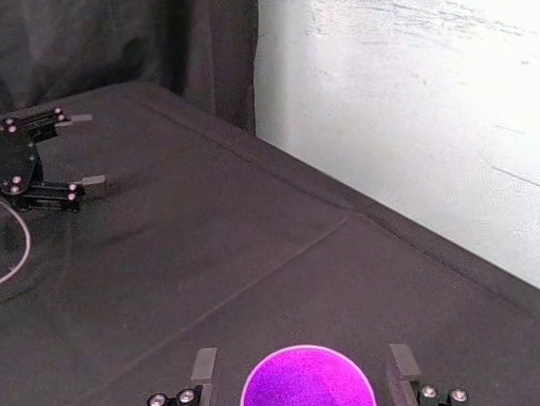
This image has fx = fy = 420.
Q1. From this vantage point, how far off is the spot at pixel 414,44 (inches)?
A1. approximately 26.1 inches

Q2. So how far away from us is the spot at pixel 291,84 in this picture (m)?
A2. approximately 0.930 meters

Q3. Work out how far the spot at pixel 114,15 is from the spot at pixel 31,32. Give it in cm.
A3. approximately 13.6 centimeters

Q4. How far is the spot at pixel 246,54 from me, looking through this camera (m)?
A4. approximately 0.812 meters

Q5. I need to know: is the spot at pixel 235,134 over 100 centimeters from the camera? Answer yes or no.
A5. no

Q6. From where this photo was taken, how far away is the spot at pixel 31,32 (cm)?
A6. approximately 68.9 centimeters

